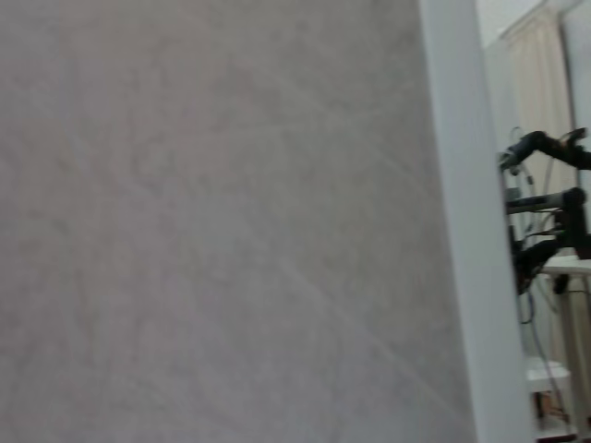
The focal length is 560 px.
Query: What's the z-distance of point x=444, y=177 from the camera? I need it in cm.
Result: The depth is 55.8 centimetres.
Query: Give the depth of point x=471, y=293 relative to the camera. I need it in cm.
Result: The depth is 55.8 centimetres.
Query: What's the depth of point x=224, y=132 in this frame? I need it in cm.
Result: Around 53.8 centimetres.
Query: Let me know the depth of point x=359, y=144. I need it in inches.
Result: 21.8 inches or so.
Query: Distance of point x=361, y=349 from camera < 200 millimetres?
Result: Nope.
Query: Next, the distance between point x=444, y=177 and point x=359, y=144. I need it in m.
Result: Just about 0.091 metres.
